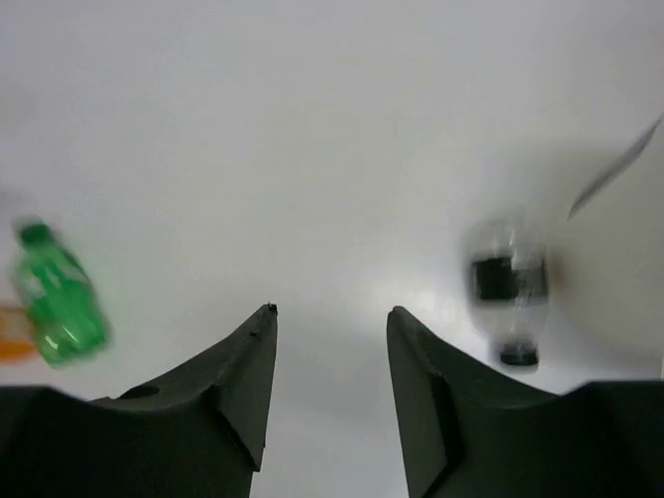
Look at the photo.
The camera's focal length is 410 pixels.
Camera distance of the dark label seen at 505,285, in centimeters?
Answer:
About 35.2 centimeters from the camera.
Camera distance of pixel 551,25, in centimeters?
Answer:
About 43.2 centimeters from the camera.
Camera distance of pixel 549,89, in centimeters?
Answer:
About 42.0 centimeters from the camera.
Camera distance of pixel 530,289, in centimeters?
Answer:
About 35.4 centimeters from the camera.
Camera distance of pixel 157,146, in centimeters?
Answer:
About 47.7 centimeters from the camera.
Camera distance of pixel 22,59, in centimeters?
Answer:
About 53.0 centimeters from the camera.
